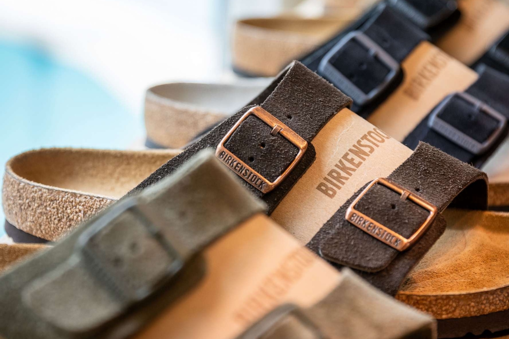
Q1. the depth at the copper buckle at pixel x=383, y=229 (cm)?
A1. That's 55.6 cm.

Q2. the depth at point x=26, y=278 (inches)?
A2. I'd estimate 18.6 in.

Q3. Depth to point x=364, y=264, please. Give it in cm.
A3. Estimated at 54.2 cm.

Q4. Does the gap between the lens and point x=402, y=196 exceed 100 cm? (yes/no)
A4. no

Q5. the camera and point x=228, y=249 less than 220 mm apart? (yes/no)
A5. no

